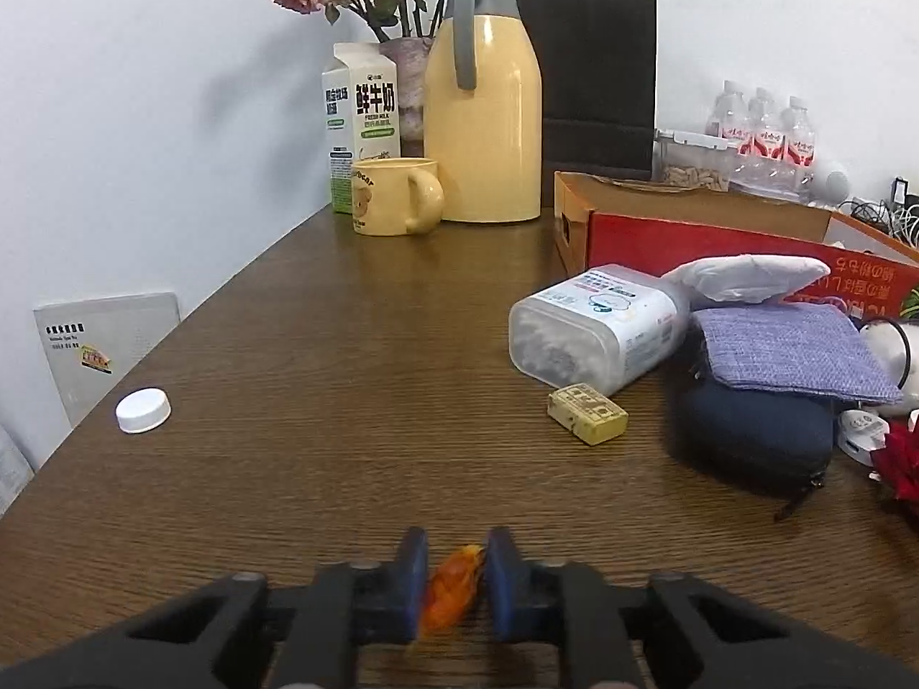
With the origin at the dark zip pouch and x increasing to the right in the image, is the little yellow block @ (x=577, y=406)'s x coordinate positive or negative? negative
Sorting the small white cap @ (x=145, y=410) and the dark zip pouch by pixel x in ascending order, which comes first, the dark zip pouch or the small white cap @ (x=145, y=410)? the small white cap
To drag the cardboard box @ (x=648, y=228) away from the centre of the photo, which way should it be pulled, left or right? right
